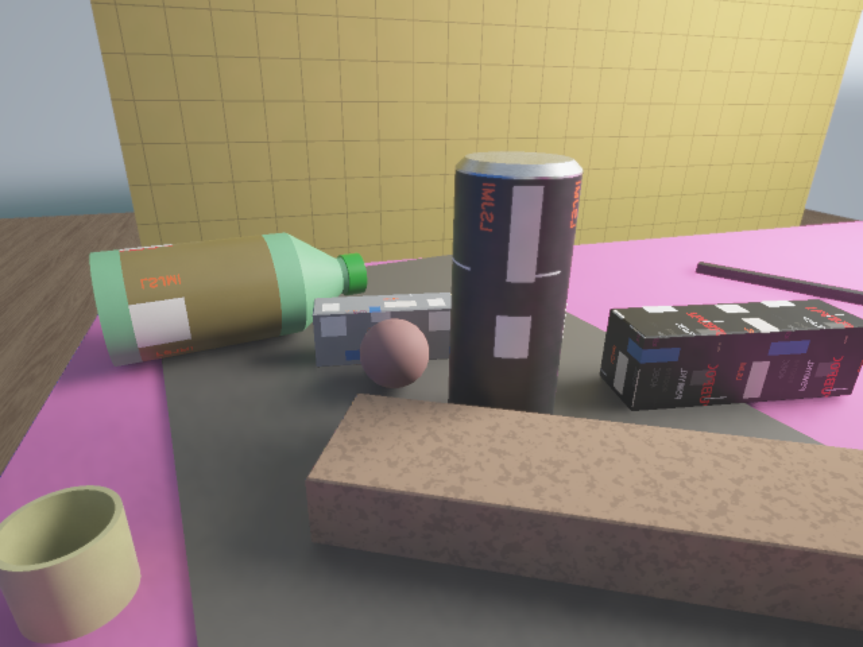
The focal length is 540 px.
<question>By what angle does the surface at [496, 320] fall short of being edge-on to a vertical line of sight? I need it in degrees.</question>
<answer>0</answer>
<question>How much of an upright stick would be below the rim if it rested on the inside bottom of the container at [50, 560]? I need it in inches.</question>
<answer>1.1</answer>
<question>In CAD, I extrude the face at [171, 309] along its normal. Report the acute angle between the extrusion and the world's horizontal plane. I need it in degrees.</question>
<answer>11</answer>
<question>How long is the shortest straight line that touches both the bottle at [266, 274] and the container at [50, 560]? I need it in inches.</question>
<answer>5.1</answer>
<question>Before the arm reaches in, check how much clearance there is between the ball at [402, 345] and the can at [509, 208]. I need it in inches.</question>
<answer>0.9</answer>
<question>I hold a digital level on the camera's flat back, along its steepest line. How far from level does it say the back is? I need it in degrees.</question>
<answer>66</answer>
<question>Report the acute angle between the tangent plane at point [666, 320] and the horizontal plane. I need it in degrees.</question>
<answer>0</answer>
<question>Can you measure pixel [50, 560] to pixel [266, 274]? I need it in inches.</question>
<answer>7.3</answer>
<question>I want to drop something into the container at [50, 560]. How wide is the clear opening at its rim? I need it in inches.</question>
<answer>1.3</answer>
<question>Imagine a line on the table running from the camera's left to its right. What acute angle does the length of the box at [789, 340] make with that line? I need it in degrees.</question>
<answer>8</answer>
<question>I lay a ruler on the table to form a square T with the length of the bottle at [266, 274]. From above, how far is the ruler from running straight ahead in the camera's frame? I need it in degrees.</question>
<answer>28</answer>
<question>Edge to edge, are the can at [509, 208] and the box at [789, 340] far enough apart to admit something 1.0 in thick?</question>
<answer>Yes</answer>
